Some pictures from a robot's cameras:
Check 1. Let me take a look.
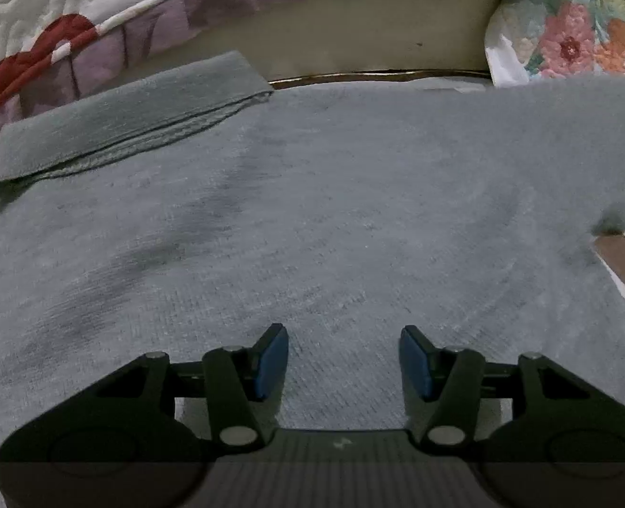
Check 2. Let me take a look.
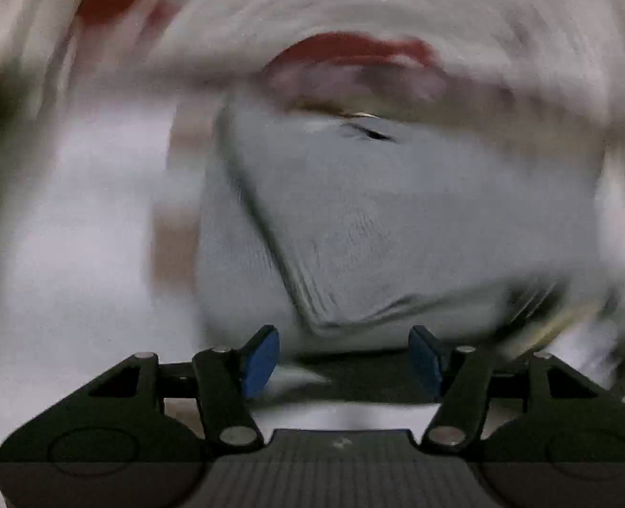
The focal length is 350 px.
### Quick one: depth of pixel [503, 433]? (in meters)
About 0.056m.

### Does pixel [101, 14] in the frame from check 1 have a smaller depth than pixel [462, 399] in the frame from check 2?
No.

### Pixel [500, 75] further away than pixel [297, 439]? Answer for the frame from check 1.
Yes.

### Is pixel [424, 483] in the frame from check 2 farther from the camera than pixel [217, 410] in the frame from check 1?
No.

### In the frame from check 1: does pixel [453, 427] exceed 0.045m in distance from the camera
Yes.

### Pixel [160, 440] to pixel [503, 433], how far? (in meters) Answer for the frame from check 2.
About 0.068m.

